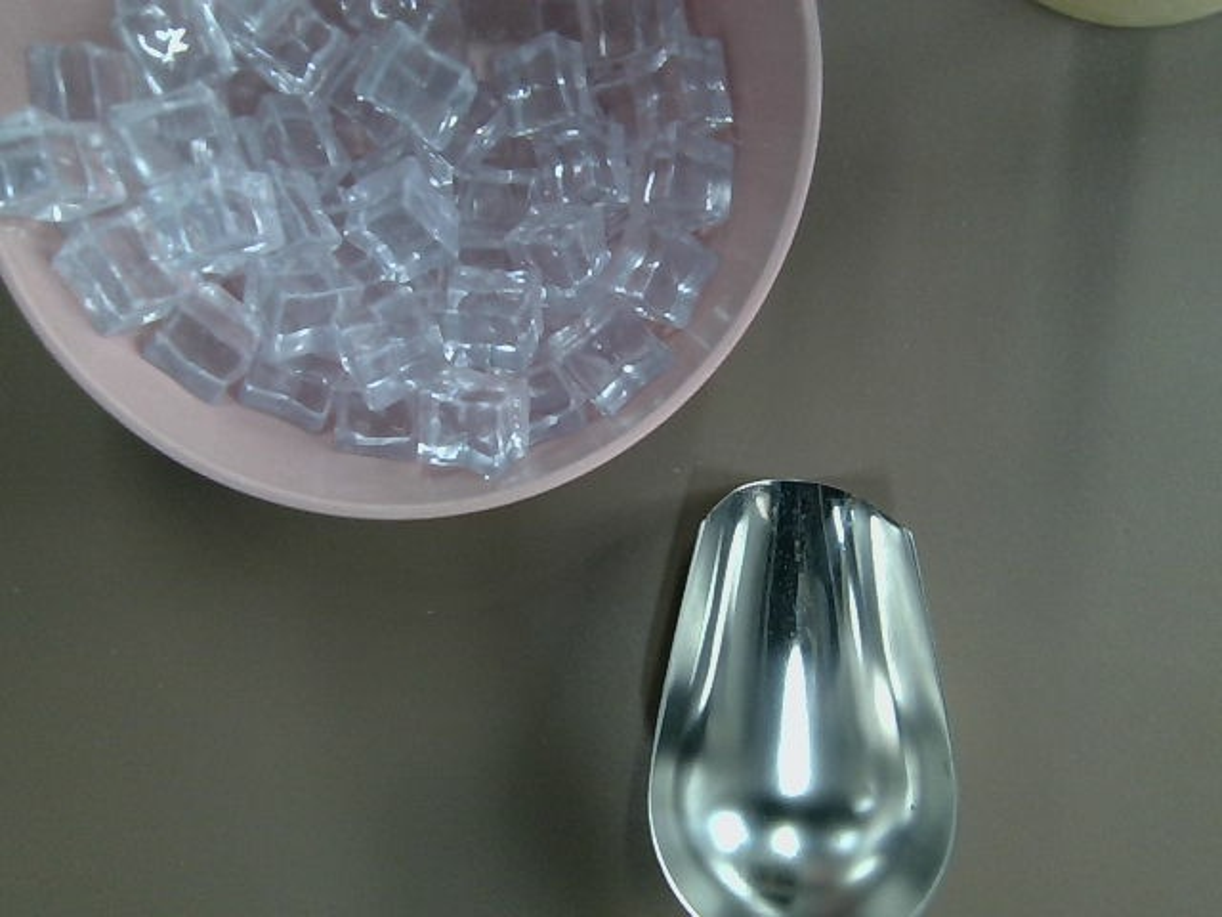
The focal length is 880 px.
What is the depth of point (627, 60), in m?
0.251
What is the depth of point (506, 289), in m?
0.243
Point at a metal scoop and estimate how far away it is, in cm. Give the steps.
Location: (804, 772)
Opposite edges: (661, 699), (942, 699)
Size in the image = 942 − 661 = 281 px
Actual size ≈ 9.3 cm
Distance = focal length × actual size ÷ size in the image = 880 × 9.3 ÷ 281 = 29.1 cm
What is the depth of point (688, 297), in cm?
23.5
